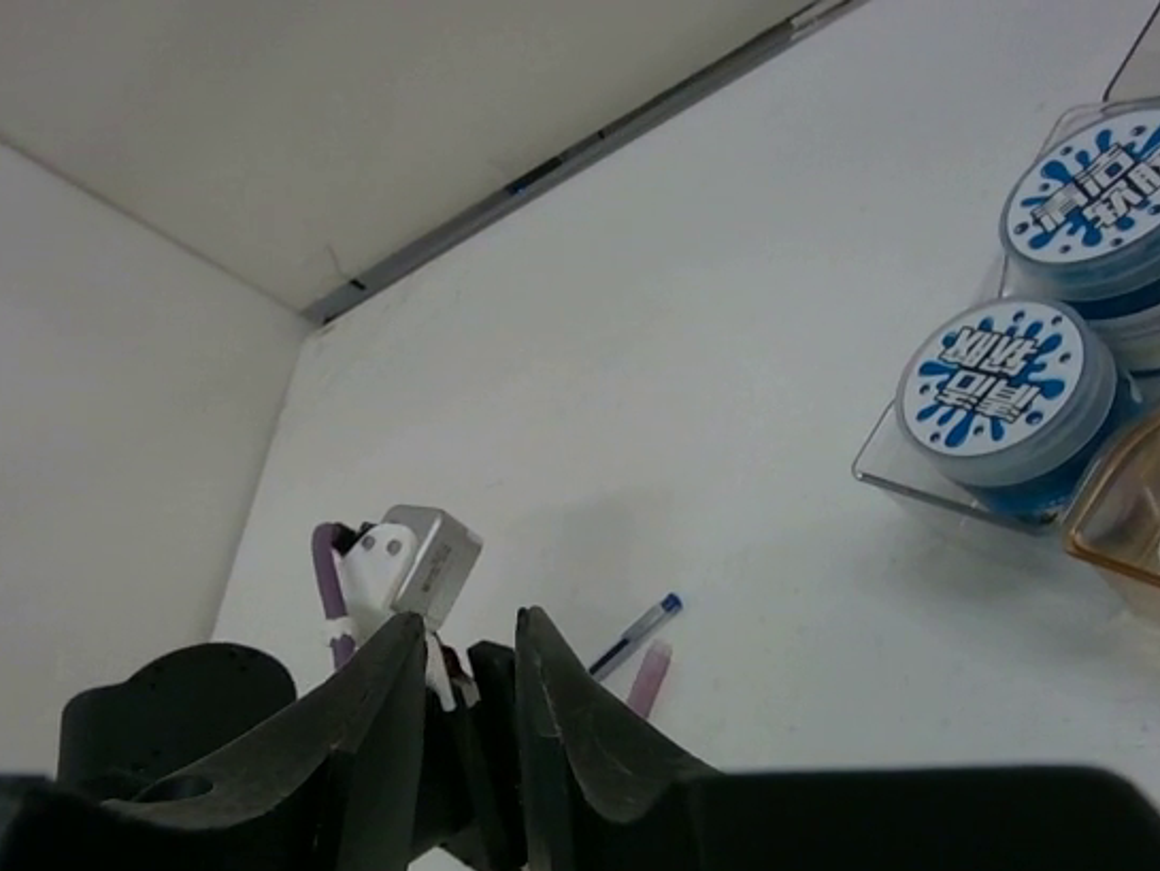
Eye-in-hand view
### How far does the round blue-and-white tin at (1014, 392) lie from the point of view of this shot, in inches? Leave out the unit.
10.6

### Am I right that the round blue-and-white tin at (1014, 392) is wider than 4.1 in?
No.

